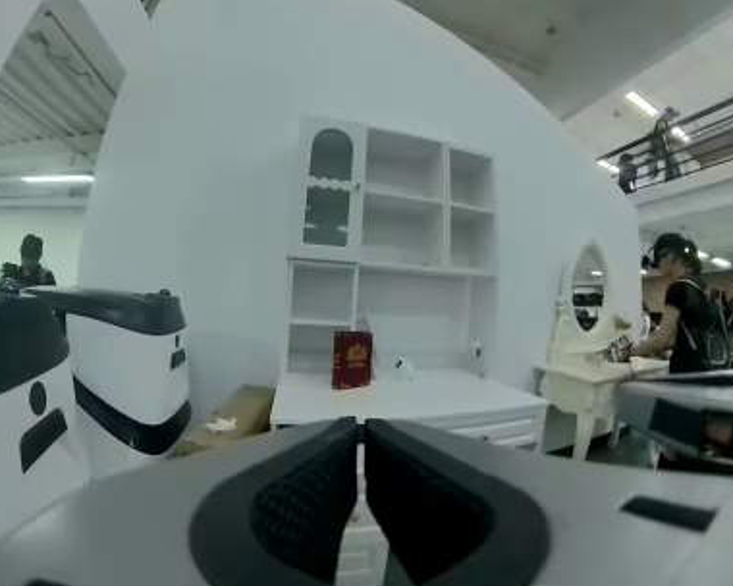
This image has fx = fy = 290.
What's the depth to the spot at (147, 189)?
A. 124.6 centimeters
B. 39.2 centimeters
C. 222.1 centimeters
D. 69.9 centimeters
A
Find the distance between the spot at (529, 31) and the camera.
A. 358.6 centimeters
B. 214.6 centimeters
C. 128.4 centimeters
A
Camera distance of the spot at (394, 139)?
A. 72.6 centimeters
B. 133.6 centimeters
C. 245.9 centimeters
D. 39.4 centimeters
B
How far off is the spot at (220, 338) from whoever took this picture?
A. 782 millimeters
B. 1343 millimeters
B
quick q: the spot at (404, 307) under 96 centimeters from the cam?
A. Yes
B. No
B
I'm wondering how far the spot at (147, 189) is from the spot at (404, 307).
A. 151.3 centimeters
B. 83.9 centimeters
A
